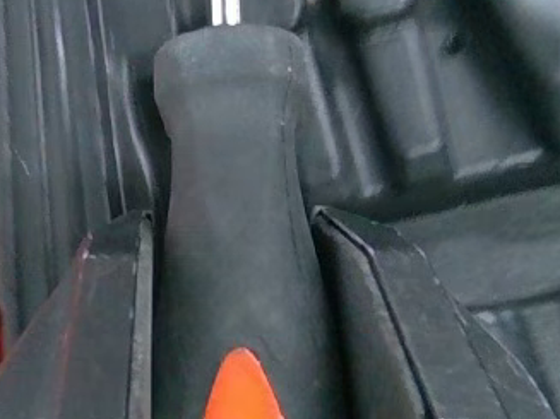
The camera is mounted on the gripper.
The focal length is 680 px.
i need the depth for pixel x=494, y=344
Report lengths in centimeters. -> It's 7.1 centimeters away.
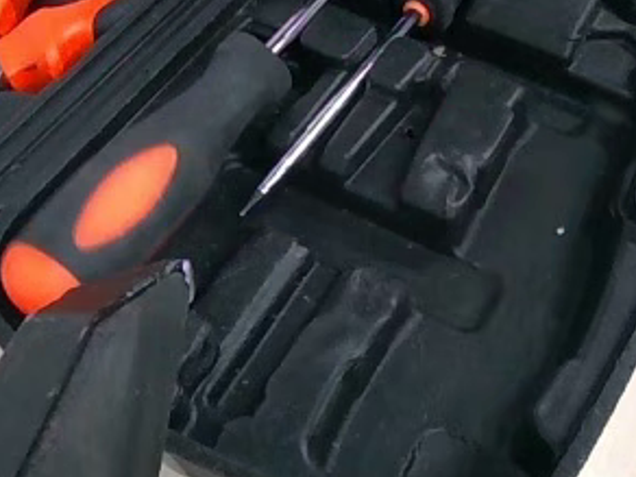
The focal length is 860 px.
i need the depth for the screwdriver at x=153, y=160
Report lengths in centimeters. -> It's 20.2 centimeters away.
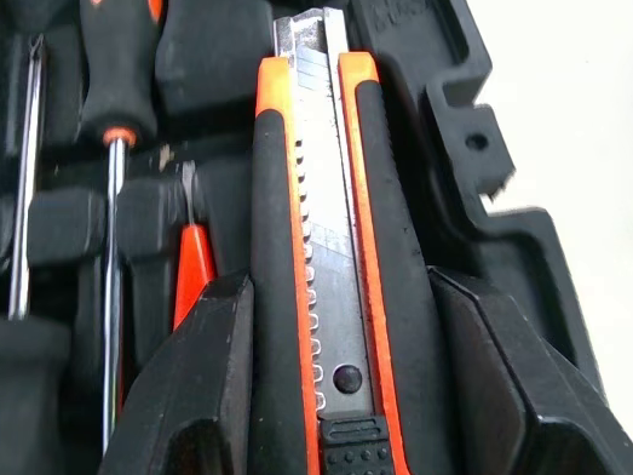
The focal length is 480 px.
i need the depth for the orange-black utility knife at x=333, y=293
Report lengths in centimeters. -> It's 9.0 centimeters away.
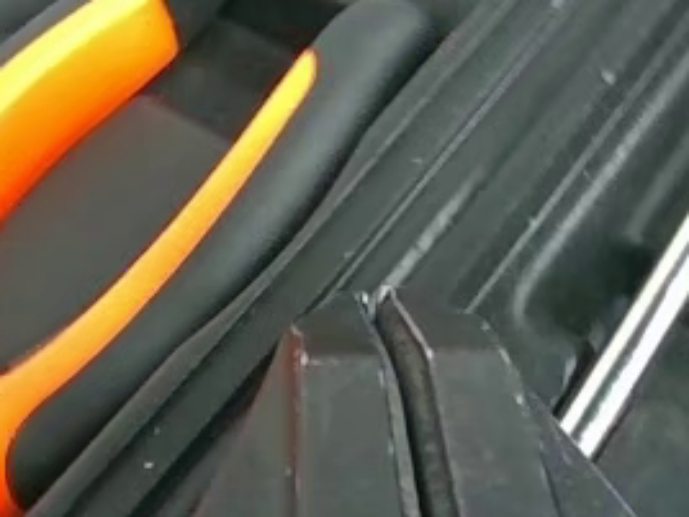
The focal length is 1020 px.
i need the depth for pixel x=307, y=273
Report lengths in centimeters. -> It's 10.8 centimeters away.
